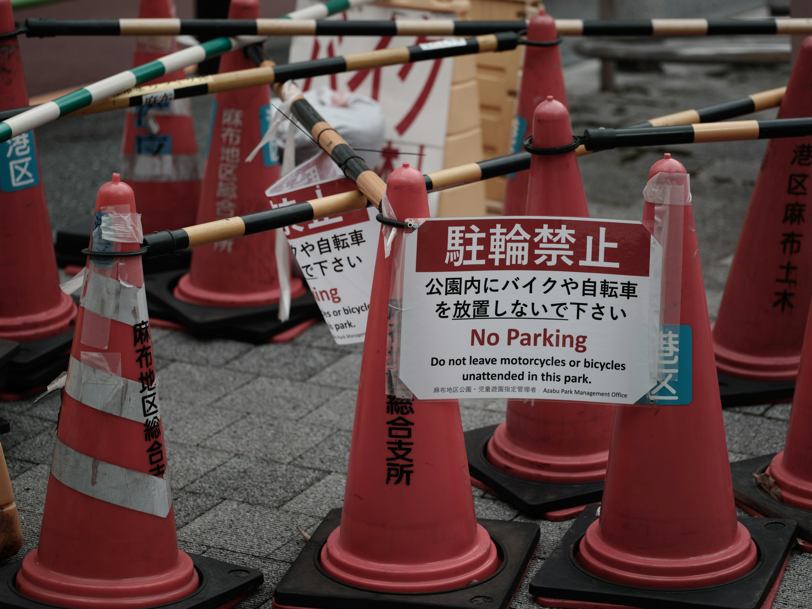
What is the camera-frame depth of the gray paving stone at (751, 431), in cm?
767.2
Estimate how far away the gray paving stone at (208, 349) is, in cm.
922.7
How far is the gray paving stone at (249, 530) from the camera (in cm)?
659.8
